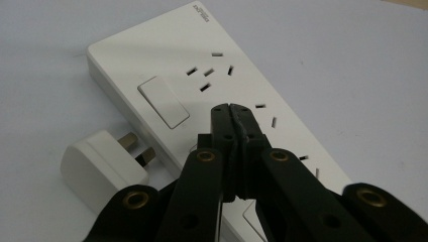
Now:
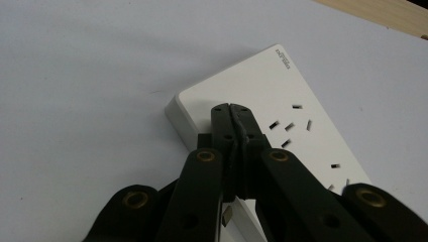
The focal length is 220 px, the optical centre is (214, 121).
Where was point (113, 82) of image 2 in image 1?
[33, 48]
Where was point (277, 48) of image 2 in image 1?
[194, 4]
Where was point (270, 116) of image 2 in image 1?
[187, 63]
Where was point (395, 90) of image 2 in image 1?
[336, 44]
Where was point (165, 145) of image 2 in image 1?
[91, 103]
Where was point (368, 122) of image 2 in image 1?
[309, 74]
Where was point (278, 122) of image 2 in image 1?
[197, 69]
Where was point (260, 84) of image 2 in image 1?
[177, 36]
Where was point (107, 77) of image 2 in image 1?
[26, 44]
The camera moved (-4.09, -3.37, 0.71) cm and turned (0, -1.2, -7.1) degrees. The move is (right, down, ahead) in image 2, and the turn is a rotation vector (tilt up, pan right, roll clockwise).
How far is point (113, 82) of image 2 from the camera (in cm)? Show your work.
Match in image 1: (33, 48)
Lens distortion: small
With the camera's turn undone = (33, 48) rotated by (0, 1.2, 7.1) degrees = (51, 28)
Disparity in x = 51 - 113 = -62 px
Pixels from centre = 51 - 214 = -163 px
Depth = (focal length · move right - pixels from centre · move ahead) / disparity = (220 · (-4.09) - (-163) · 0.71) / (-62) = (-899.8 - (-115.73)) / (-62) = -784.07 / (-62) = 12.6 cm
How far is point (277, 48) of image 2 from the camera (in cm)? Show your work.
Match in image 1: (194, 4)
Lens distortion: small
With the camera's turn undone = (194, 4) rotated by (0, 1.2, 7.1) degrees = (213, 3)
Disparity in x = 213 - 277 = -64 px
Pixels from centre = 213 - 214 = -1 px
Depth = (focal length · move right - pixels from centre · move ahead) / disparity = (220 · (-4.09) - (-1) · 0.71) / (-64) = (-899.8 - (-0.71)) / (-64) = -899.09 / (-64) = 14.0 cm
